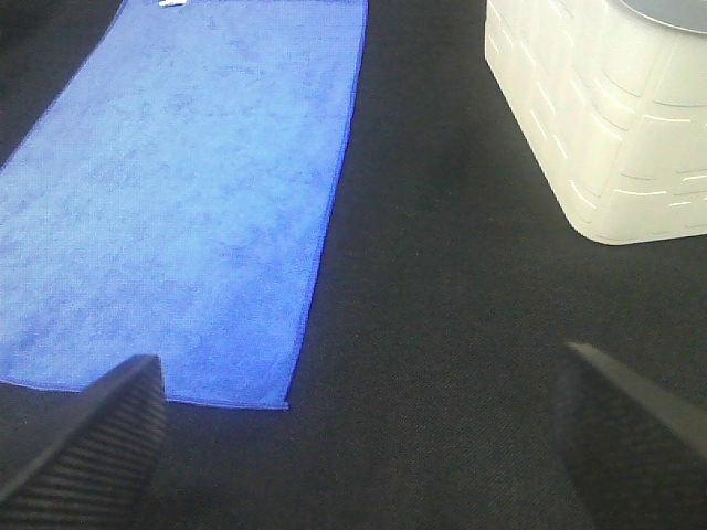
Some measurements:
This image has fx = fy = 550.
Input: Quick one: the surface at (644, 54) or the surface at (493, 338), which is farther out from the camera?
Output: The surface at (493, 338).
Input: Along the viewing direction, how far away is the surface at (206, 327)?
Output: 398 millimeters.
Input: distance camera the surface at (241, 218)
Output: 461 millimeters.
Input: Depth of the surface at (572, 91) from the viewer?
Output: 375 millimeters.
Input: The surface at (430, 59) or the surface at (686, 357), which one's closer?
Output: The surface at (686, 357).
